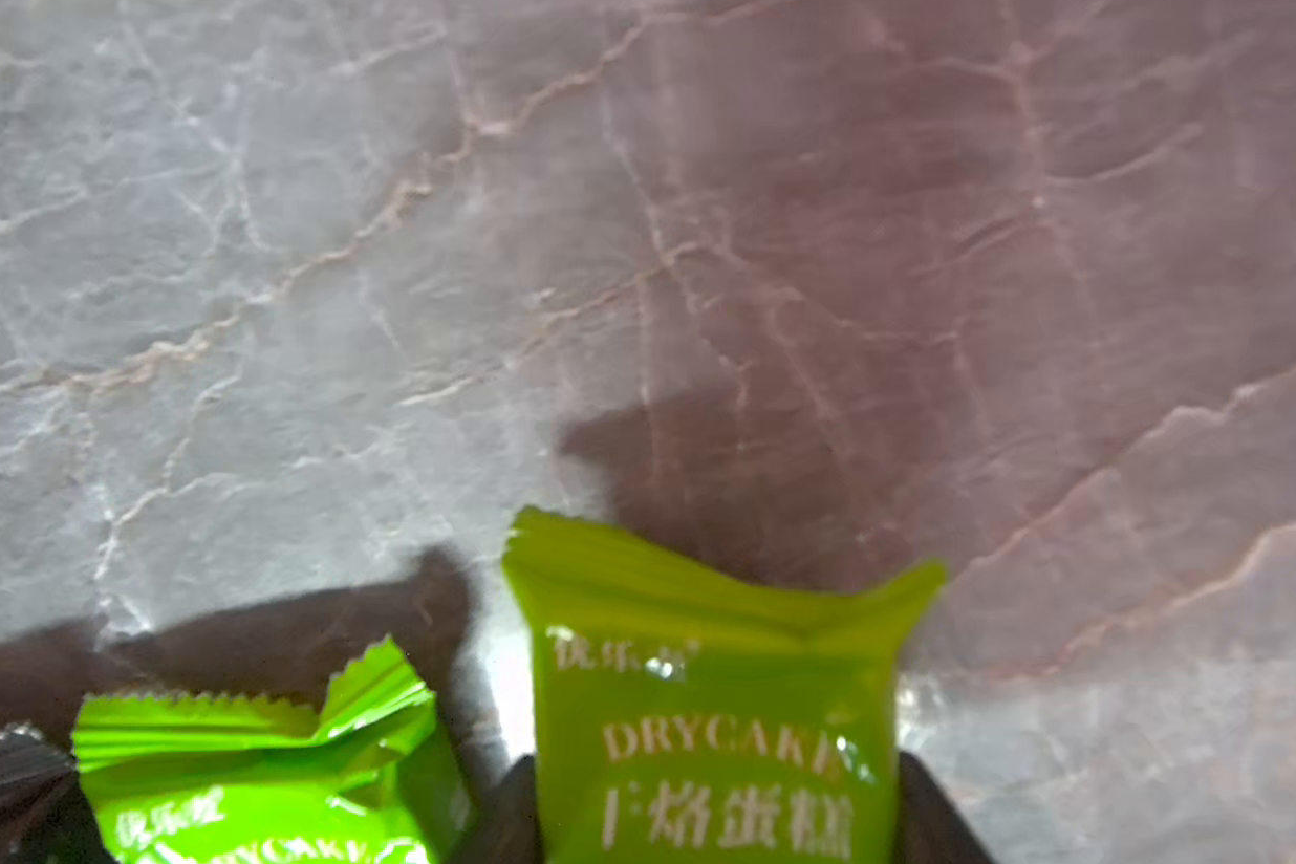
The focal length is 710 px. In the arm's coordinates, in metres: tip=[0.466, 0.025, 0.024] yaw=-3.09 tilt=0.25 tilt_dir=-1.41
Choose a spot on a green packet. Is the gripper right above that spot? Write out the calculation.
Green packet: pixel (714, 689)
Spot straight below the gripper: (709, 804)
Offset right in the picture ≈ 0.001 m
Offset up in the picture ≈ 0.023 m
Picture right, in the arm's axes = (cos(yaw), sin(yaw)) = (cos(-3.09), sin(-3.09)) = (-0.999, -0.052)
Picture up, in the arm's axes = (-sin(yaw), cos(yaw)) = (0.052, -0.999)
Move = offset right × picture right + offset up × picture up = 0.001 × (-0.999, -0.052) + 0.023 × (0.052, -0.999) = (0.000, -0.023) m
New position = tip + move = (0.466, 0.025) + (0.000, -0.023) = (0.466, 0.002) m
Distance to move = √(0.000² + (-0.023)²) = 0.023 m
Lined up (within 0.02 m)? 0.023 ≥ 0.02, so no
